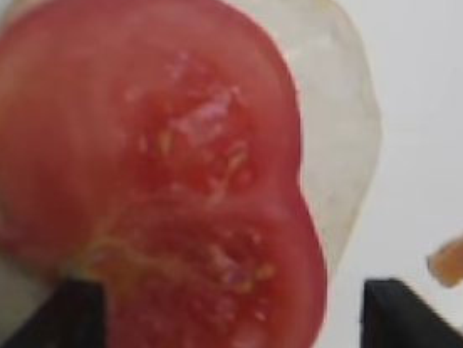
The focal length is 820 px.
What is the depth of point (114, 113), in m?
0.14
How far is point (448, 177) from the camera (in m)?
0.22
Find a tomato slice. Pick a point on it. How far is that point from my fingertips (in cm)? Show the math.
Where the fingertips would meet: pixel (237, 339), depth ≈ 12.1 cm
Tomato slice: pixel (130, 137), depth ≈ 13.8 cm
Forward = object depth - fingertip depth = 13.8 - 12.1 = 1.7 cm
Right of the fingertips ≈ -1.8 cm
Down from the fingertips ≈ -3.0 cm
Total distance = √(forward² + right² + down²) = √(1.7² + (-1.8)² + (-3.0)²) = 3.9 cm
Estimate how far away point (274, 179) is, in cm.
15.3
